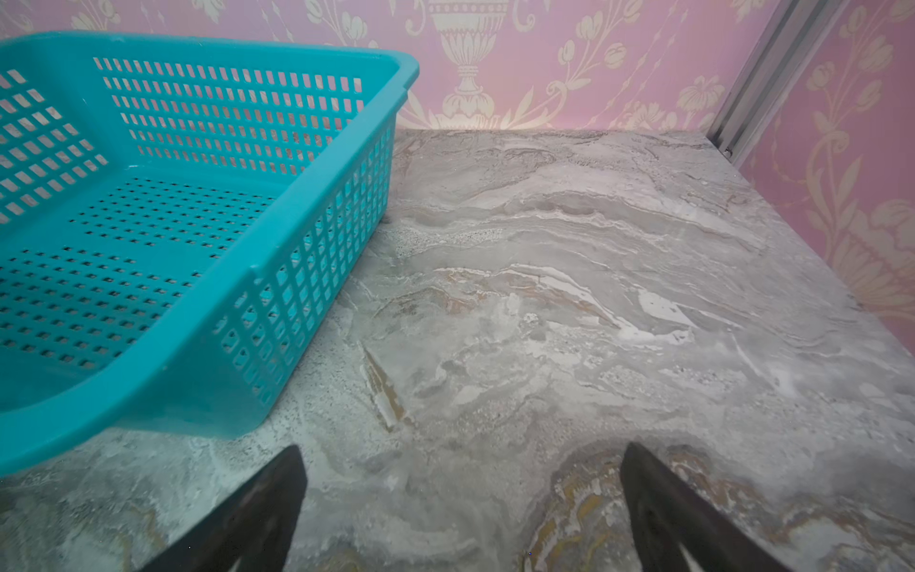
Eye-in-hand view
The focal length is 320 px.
How should I move — left/right, up/down — so the gripper aims at the basket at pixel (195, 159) (centimeters)? A rough figure will do.
26 to the left, 5 up
What's the along-axis gap between the gripper tips and the basket (centimeters)? A rough figure will do. Digits only.
27
